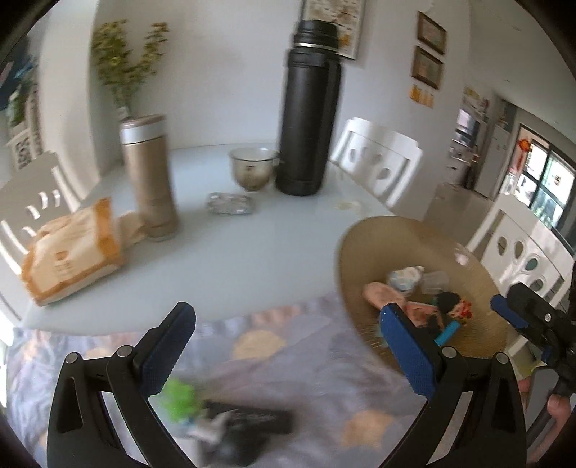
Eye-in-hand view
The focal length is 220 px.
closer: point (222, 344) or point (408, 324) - point (408, 324)
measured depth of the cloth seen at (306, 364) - 0.207 metres
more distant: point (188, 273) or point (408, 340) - point (188, 273)
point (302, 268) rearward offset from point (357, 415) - 0.161 metres
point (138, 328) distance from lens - 0.206 metres
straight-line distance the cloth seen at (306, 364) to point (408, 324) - 0.159 metres
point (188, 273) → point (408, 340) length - 0.284 metres
